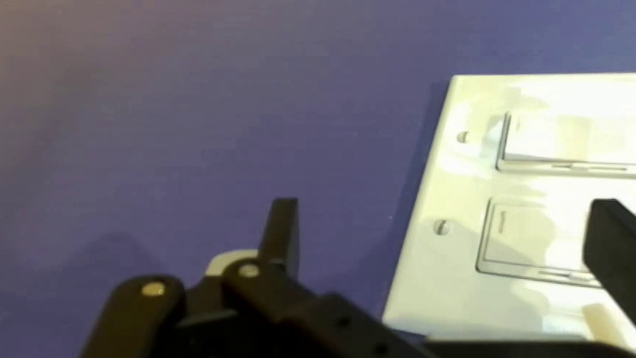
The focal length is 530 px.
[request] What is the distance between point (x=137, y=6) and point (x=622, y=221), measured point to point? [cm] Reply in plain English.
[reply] Straight-line distance, point (x=137, y=6) to point (x=622, y=221): 42.6 cm.
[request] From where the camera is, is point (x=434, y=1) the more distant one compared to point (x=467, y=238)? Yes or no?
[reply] Yes.
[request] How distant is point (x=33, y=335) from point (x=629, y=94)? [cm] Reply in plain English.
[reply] The actual distance between point (x=629, y=94) and point (x=33, y=335) is close to 27.6 cm.
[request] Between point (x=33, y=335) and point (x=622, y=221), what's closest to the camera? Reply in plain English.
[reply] In the comparison between point (x=33, y=335) and point (x=622, y=221), the closer to the camera is point (x=622, y=221).
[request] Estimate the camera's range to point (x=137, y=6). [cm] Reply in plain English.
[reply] Looking through the camera, point (x=137, y=6) is about 45.7 cm away.
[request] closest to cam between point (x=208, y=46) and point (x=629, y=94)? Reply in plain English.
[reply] Comparing how far point (x=208, y=46) and point (x=629, y=94) are from the camera, the nearer is point (x=629, y=94).
